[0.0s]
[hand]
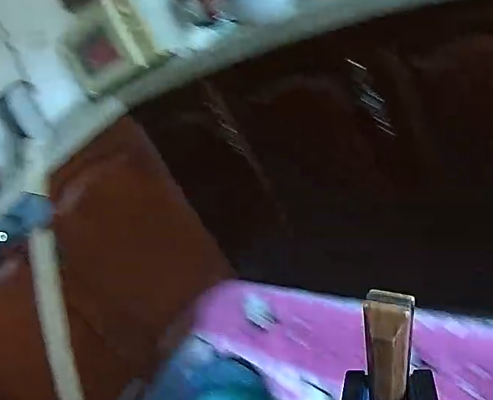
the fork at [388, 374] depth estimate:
0.097 m.
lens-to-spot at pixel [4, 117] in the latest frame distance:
1.272 m.
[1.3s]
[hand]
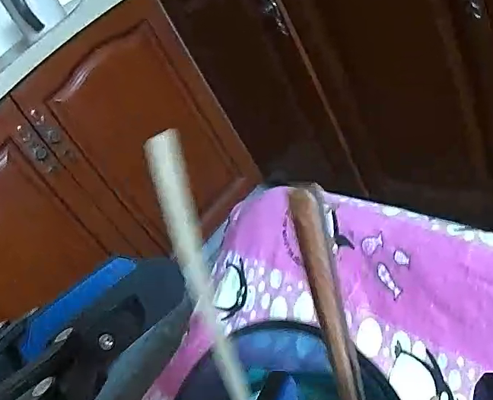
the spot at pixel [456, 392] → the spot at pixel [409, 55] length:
0.625 m.
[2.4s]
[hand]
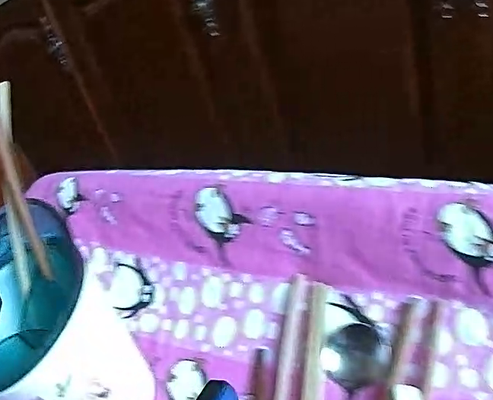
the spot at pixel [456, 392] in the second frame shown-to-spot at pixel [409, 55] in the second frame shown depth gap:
0.488 m.
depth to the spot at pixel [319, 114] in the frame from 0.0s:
0.910 m.
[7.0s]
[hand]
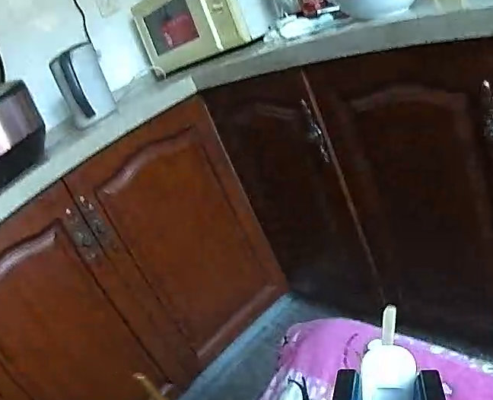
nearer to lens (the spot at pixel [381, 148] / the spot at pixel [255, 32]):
The spot at pixel [381, 148].
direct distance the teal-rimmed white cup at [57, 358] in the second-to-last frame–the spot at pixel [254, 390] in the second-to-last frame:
0.130 m.
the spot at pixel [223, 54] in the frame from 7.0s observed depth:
1.359 m.
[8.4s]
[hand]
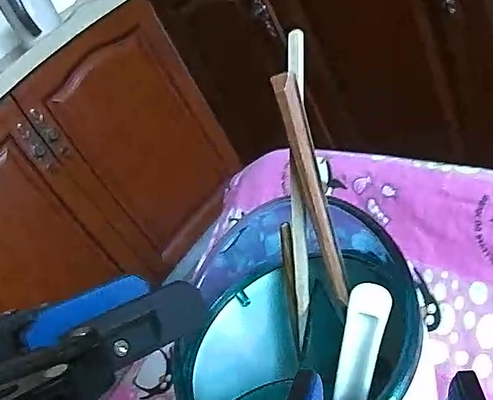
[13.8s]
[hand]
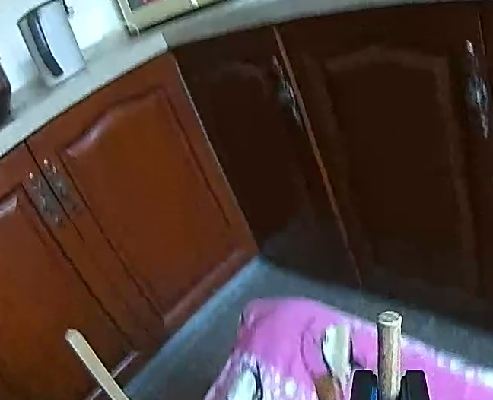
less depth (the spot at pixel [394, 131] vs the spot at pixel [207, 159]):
The spot at pixel [394, 131].
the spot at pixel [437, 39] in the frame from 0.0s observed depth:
0.655 m.
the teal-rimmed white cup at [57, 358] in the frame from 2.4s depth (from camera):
0.231 m.
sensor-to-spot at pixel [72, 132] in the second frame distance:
1.035 m.
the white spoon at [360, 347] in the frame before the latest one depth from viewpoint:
0.161 m.
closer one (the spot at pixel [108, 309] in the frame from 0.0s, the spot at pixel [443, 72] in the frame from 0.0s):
The spot at pixel [443, 72] in the frame from 0.0s.
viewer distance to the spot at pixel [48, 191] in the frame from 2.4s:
0.495 m.
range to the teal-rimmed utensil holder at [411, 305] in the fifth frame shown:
0.174 m.
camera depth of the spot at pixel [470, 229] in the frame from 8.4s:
0.289 m.
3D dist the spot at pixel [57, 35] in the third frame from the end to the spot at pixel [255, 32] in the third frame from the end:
0.722 m.
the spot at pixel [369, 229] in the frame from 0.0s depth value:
1.028 m.
